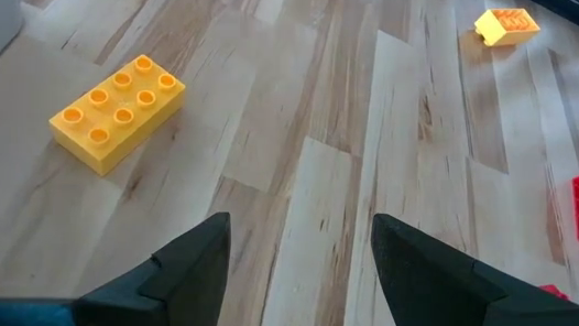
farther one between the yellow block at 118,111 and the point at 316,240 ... point at 316,240
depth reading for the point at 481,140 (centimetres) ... 30.2
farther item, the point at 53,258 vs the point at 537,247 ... point at 537,247
